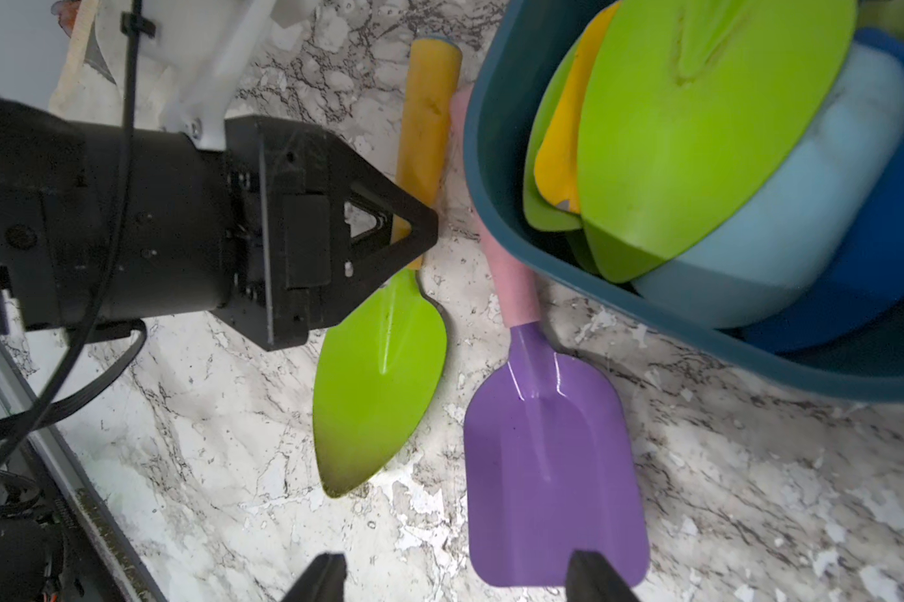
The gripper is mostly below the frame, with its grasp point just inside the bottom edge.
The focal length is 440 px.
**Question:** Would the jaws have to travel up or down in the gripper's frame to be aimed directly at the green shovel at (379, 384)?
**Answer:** down

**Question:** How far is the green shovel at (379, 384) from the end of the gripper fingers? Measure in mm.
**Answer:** 141

